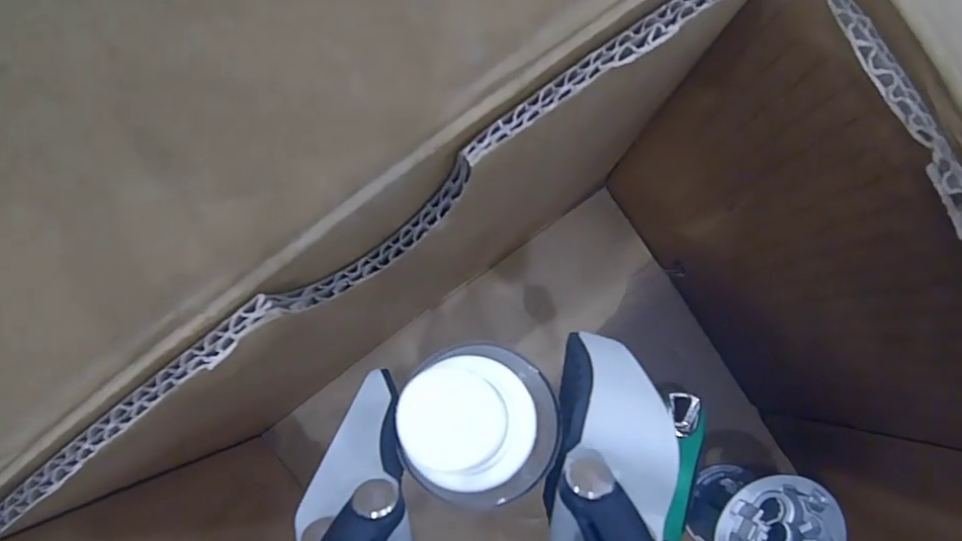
To look directly at the box at (x=730, y=168), should a person sharing the camera's viewpoint turn left or right?
1) left
2) right
Answer:
2
If the camera pans left, does the box at (x=730, y=168) leave the frame later or earlier than whatever is at the centre right now?
1) earlier
2) later
Answer:
1
